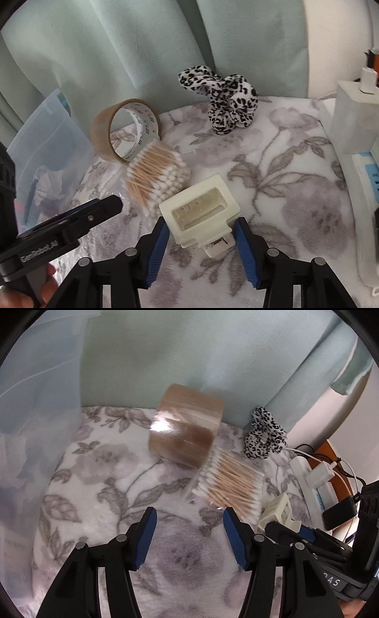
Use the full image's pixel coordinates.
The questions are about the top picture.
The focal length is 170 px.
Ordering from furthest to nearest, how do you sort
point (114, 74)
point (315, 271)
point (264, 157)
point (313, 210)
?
point (114, 74)
point (264, 157)
point (313, 210)
point (315, 271)

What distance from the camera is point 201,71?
0.149 m

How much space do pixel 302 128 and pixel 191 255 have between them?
15.7 centimetres

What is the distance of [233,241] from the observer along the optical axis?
0.102m

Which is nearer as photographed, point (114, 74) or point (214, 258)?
point (214, 258)

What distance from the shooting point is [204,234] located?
101 mm

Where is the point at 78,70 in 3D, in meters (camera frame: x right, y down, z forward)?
(-0.171, -0.135, 0.191)

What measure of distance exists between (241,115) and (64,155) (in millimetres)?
279

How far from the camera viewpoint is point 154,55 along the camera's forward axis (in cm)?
15.9

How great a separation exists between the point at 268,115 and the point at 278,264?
0.153 meters

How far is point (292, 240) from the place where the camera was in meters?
0.084

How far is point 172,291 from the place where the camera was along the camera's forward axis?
90 mm

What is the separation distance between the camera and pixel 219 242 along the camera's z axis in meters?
0.103

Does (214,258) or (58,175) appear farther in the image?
(58,175)

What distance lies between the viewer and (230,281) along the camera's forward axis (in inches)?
3.25

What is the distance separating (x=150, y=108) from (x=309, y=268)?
209 millimetres

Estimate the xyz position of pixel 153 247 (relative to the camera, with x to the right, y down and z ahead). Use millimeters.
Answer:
(-20, 50, 79)

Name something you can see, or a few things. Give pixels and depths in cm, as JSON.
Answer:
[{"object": "cream clip", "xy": [199, 215], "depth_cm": 11.5}]
